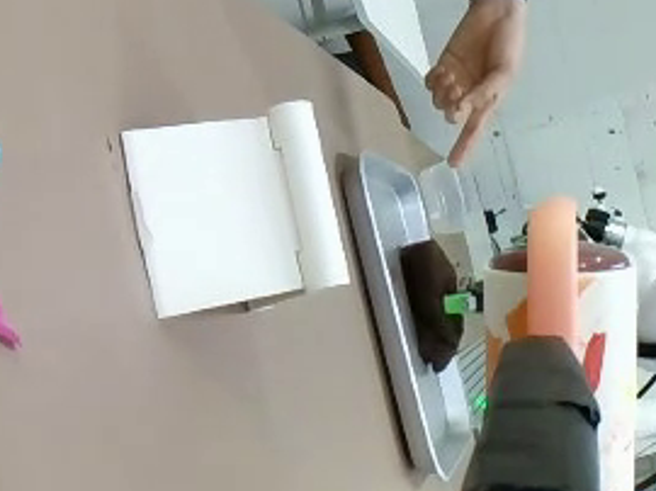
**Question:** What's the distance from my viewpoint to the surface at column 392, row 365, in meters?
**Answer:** Approx. 0.874 m.

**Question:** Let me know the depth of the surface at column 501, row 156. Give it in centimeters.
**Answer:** Approx. 393.3 cm.

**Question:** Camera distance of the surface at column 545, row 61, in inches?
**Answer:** Approx. 152.7 in.

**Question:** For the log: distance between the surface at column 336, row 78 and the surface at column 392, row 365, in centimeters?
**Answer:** Approx. 33.1 cm.

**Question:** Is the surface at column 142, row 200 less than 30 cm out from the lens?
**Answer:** No.

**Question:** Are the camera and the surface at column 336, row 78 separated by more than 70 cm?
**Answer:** Yes.

